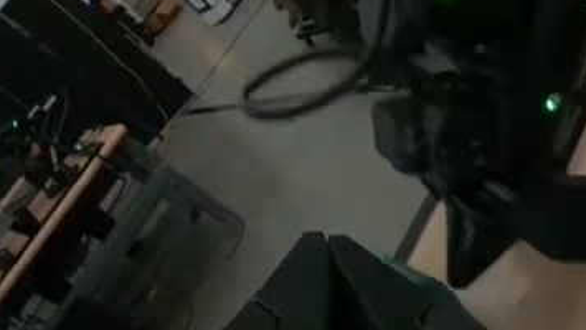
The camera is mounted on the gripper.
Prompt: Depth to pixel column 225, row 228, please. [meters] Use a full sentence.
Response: The estimated depth of pixel column 225, row 228 from the camera is 2.92 metres.

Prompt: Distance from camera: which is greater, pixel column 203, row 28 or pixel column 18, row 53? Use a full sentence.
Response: Comparing pixel column 203, row 28 with pixel column 18, row 53, the object at greater depth is pixel column 203, row 28.

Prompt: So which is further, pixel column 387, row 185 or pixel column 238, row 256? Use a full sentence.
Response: Of pixel column 387, row 185 and pixel column 238, row 256, the one with the larger depth is pixel column 238, row 256.

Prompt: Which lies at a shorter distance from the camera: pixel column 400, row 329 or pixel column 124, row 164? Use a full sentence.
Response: In the depth comparison of pixel column 400, row 329 and pixel column 124, row 164, the closer one is pixel column 400, row 329.

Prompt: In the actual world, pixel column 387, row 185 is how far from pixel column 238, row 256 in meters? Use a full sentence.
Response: Pixel column 387, row 185 and pixel column 238, row 256 sit about 0.88 metres from each other.

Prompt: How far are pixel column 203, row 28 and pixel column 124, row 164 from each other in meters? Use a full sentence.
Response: Pixel column 203, row 28 and pixel column 124, row 164 sit about 2.81 metres from each other.

